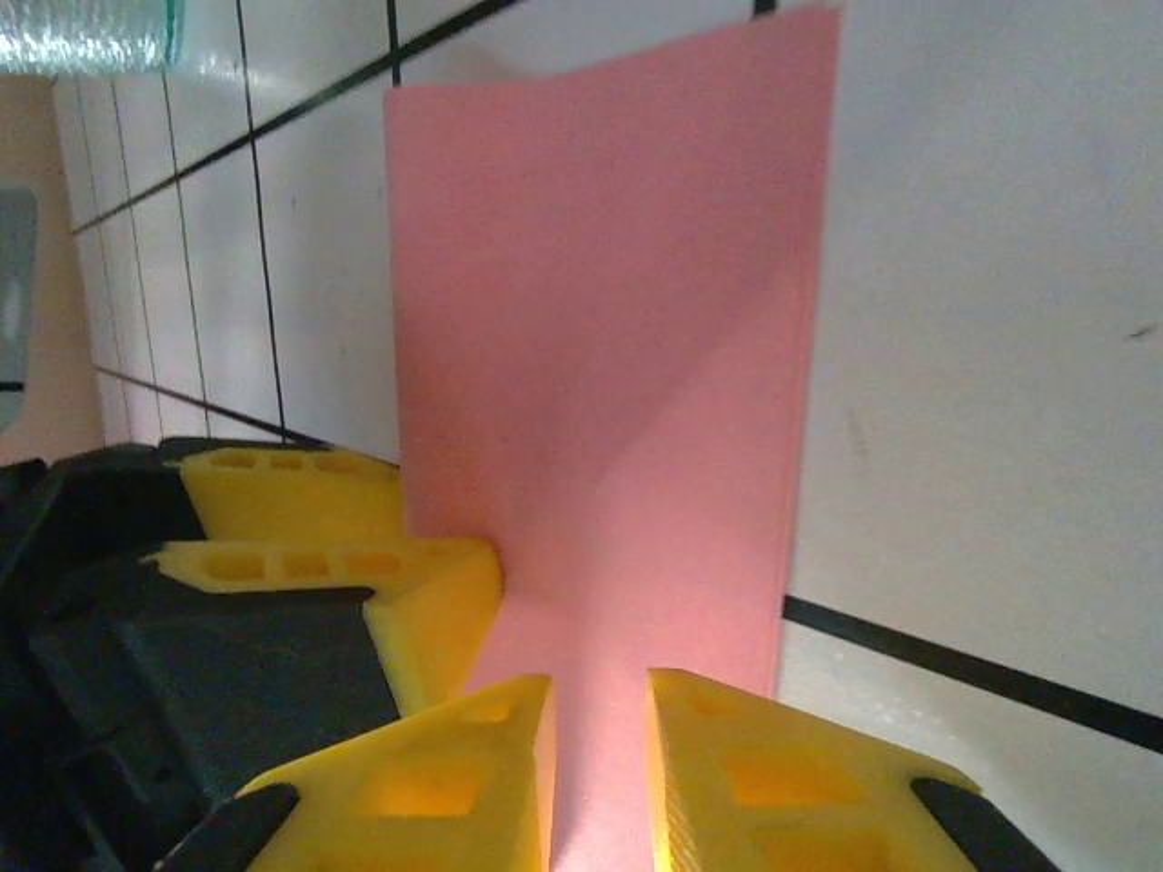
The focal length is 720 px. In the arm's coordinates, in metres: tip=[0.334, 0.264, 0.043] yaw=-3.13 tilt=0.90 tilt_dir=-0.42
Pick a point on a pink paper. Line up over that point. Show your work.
Pink paper: pixel (607, 226)
Where the gripper would land: (741, 642)
Gap right in the image ≈ -0.025 m
Gap up in the image ≈ 0.067 m
Image right, in the arm's axes = (cos(yaw), sin(yaw)) = (cos(-3.13), sin(-3.13)) = (-1.000, -0.012)
Image up, in the arm's axes = (-sin(yaw), cos(yaw)) = (0.012, -1.000)
Move = gap right * image right + gap up * image up = -0.025 * (-1.000, -0.012) + 0.067 * (0.012, -1.000) = (0.026, -0.067) m
Goal = tip + move = (0.334, 0.264) + (0.026, -0.067) = (0.360, 0.197) m
Distance to move = sqrt(0.026^2 + (-0.067)^2) = 0.072 m
Lined up already (within 0.02 m)? 0.072 >= 0.02, so no
